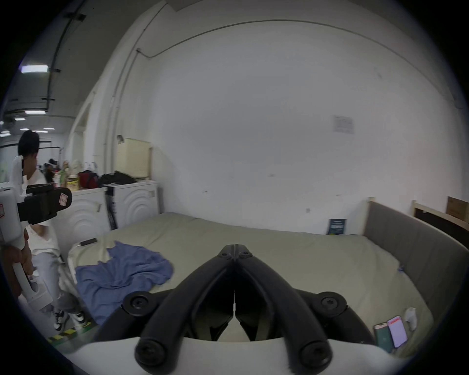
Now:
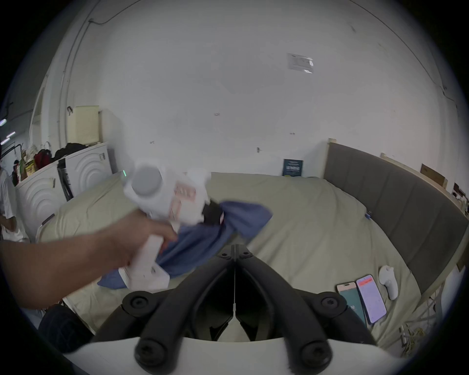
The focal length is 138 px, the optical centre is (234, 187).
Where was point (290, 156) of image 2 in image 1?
[335, 216]
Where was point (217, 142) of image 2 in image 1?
[270, 201]
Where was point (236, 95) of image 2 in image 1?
[291, 158]
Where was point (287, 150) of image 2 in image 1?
[332, 210]
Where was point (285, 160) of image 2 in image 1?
[330, 220]
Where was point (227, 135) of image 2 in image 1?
[280, 196]
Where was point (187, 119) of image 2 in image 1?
[244, 177]
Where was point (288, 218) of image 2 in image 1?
[339, 278]
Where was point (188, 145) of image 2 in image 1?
[243, 201]
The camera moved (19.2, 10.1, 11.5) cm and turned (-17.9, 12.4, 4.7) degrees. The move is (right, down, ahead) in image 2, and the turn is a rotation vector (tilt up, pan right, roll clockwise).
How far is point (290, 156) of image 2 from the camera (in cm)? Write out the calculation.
Match in image 1: (335, 216)
Lens distortion: too large to triangulate
Depth ≈ 108.3 cm
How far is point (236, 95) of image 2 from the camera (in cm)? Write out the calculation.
Match in image 1: (291, 158)
Lens distortion: too large to triangulate
Depth ≈ 92.8 cm
